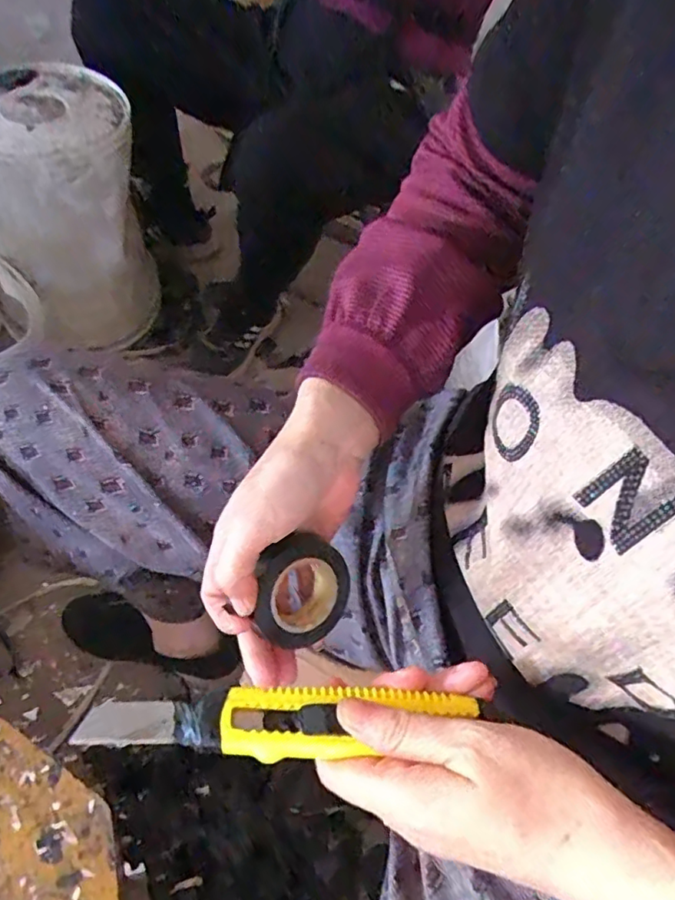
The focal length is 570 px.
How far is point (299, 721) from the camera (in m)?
0.252
